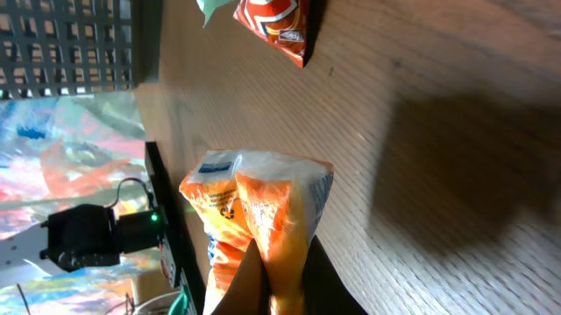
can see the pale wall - no
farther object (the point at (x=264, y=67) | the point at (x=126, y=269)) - the point at (x=126, y=269)
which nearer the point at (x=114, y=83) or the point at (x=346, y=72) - the point at (x=346, y=72)
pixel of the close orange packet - (x=264, y=210)
